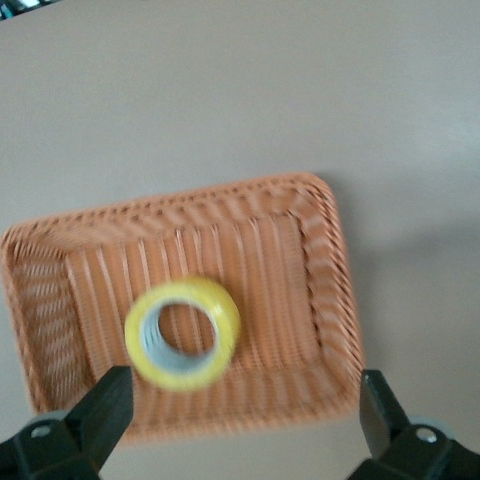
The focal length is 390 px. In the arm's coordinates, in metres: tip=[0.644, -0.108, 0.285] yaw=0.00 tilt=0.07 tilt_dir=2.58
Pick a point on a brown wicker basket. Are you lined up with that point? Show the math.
Brown wicker basket: at (263, 235)
Going straight down, the gripper lands at: (277, 287)
Error right in the image ≈ -0.014 m
Error up in the image ≈ 0.058 m
Image right, in the arm's axes = (cos(yaw), sin(yaw)) = (cos(0.00), sin(0.00)) = (1.000, 0.000)
Image up, in the arm's axes = (-sin(yaw), cos(yaw)) = (0.000, 1.000)
Move = error right · image right + error up · image up = -0.014 · (1.000, 0.000) + 0.058 · (0.000, 1.000) = (-0.014, 0.058) m
New position = tip + move = (0.644, -0.108) + (-0.014, 0.058) = (0.630, -0.050) m
Length of the move = √((-0.014)² + 0.058²) = 0.060 m
Lined up (within 0.02 m)? 0.060 ≥ 0.02, so no
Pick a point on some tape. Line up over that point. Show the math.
Tape: at (170, 369)
Going straight down, the gripper lands at: (277, 287)
Error right in the image ≈ -0.113 m
Error up in the image ≈ -0.080 m
Image right, in the arm's axes = (cos(yaw), sin(yaw)) = (cos(0.00), sin(0.00)) = (1.000, 0.000)
Image up, in the arm's axes = (-sin(yaw), cos(yaw)) = (0.000, 1.000)
Move = error right · image right + error up · image up = -0.113 · (1.000, 0.000) + (-0.080) · (0.000, 1.000) = (-0.113, -0.080) m
New position = tip + move = (0.644, -0.108) + (-0.113, -0.080) = (0.531, -0.188) m
Length of the move = √((-0.113)² + (-0.080)²) = 0.138 m
Lined up before moving (within 0.02 m)? 0.138 ≥ 0.02, so no
